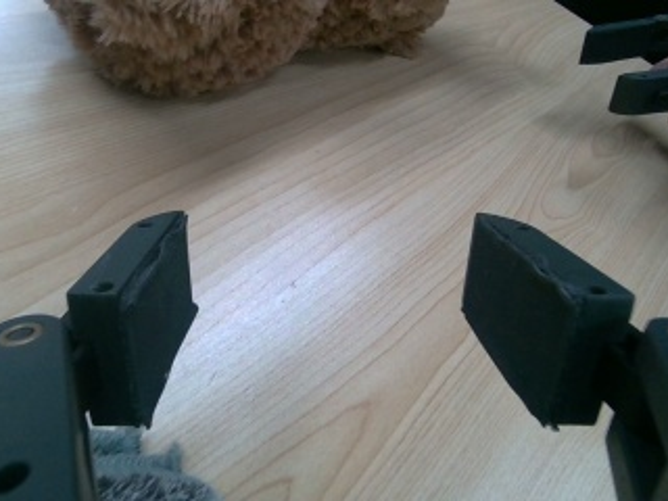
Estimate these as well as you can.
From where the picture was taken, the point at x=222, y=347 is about 16.1 centimeters away.
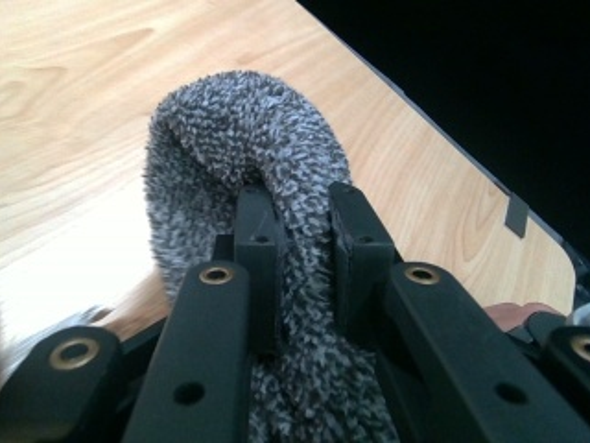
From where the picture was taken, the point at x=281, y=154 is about 10.7 centimeters away.
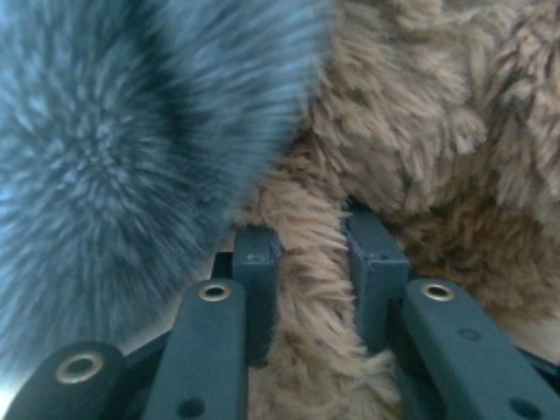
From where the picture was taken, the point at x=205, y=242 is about 9.1 centimeters away.
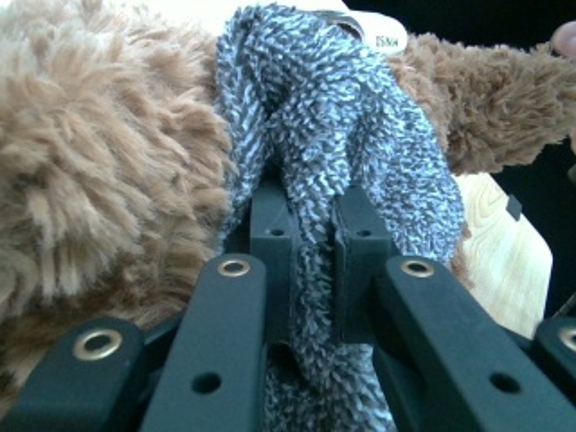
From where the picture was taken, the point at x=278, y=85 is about 10.4 centimeters away.
